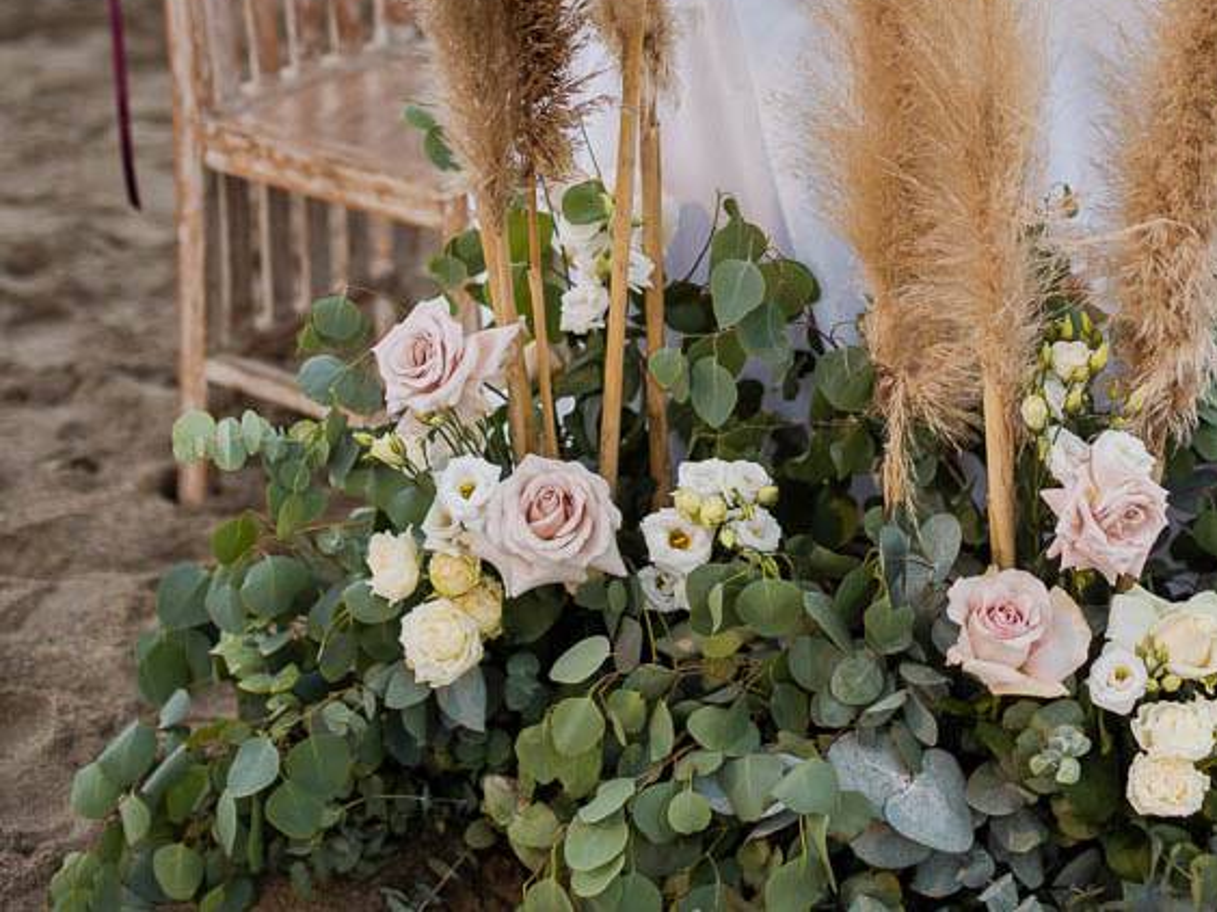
Prompt: What is the distance between the camera and the pink rose near 550,526? I need it in feet. Tell me briefly.
Response: Looks like 7.6 feet.

Prompt: What is the distance between the camera and the white rose near 1183,632? I need it in feet. Tell me briefly.
Response: Looks like 7.3 feet.

Prompt: What is the distance between the camera and the point at 900,11? I need it in feet. Tell me briefly.
Response: Looks like 6.9 feet.

Prompt: What is the distance between the camera and the chair leg near 189,305? I need it in feet. Tell me briefly.
Response: Looks like 10.5 feet.

Prompt: What is the distance between the camera and the point at 1040,686? I need it in feet. Tell me briefly.
Response: Looks like 7.3 feet.

Prompt: What is the distance between the camera and the point at 971,156? I need it in feet. Tell me briefly.
Response: Looks like 6.9 feet.

Prompt: Report the depth value at the point at 1131,204. I need it in feet. Answer in a sentence.
Response: It's 7.1 feet away.

